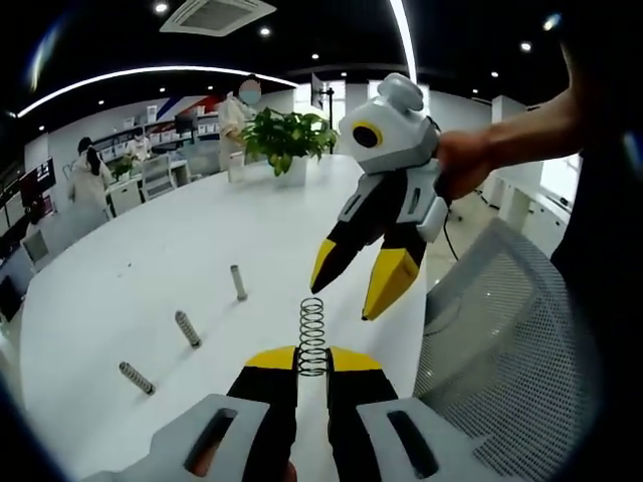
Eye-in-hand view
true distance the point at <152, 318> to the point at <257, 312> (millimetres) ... 180
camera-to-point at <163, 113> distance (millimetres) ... 3449
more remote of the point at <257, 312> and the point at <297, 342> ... point at <257, 312>
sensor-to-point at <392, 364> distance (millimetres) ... 212
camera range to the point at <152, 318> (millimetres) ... 248
